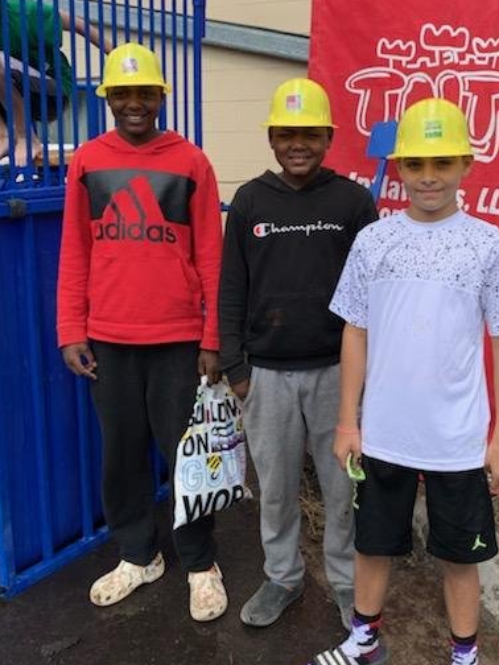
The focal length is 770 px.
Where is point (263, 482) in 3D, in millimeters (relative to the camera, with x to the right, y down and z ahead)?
(52, 541, 2798)

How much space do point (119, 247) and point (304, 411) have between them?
0.87 metres

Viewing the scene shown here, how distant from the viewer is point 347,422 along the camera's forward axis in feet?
7.97

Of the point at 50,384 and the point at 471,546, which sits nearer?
the point at 471,546

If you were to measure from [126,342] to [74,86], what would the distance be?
1.04 m

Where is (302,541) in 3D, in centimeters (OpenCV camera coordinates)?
(24, 94, 348)

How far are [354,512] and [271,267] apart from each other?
0.87 meters

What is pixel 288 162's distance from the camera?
2.53m

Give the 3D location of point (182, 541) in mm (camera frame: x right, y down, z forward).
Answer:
(-254, 807, 3019)

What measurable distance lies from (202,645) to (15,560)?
0.85 meters

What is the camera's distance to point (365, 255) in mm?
2319

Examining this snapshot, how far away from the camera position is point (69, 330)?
2834 millimetres

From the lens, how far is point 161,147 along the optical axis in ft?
9.08

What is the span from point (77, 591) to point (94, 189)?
5.21ft

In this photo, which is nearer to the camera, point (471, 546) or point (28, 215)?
point (471, 546)

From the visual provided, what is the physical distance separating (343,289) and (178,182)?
751mm

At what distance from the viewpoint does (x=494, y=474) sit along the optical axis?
7.33 ft

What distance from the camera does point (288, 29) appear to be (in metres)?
5.78

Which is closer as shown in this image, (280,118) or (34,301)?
(280,118)

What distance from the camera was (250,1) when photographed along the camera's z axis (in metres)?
5.91

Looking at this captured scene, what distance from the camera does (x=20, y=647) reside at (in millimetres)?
2821
